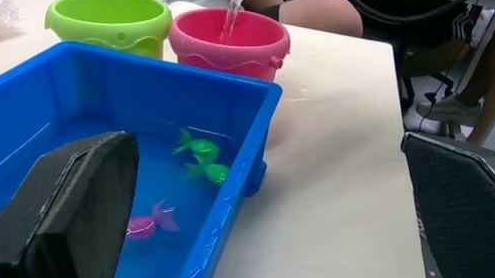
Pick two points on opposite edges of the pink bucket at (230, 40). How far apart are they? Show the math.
Real span: about 10.8 cm
Endpoints: (171, 29), (288, 51)
Apparent span = sqrt((288 - 171)^2 + (51 - 29)^2) = 119 px
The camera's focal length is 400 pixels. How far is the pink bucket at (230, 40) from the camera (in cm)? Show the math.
Depth = focal length * real span / apparent span = 400 * 10.8 / 119 = 36.3 cm
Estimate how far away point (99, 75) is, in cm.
33.6
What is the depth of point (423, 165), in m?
0.091
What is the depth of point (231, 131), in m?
0.328
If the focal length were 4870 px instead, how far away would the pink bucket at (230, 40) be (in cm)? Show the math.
Depth = focal length * real span / apparent span = 4870 * 10.8 / 119 = 442.0 cm
